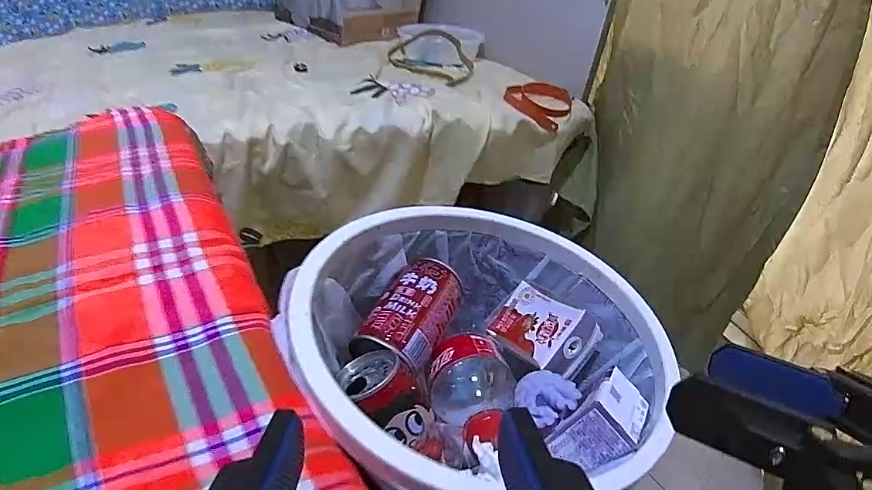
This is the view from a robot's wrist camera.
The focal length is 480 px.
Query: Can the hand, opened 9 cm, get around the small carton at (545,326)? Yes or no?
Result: Yes
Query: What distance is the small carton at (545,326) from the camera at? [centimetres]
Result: The camera is 32.3 cm from the small carton at (545,326).
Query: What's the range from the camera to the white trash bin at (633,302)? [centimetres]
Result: Around 31.0 cm.
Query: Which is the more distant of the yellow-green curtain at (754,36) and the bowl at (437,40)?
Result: The bowl, it's more distant.
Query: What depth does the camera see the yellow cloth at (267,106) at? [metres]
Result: 0.675 m.
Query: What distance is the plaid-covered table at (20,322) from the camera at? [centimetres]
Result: The depth is 20.3 cm.
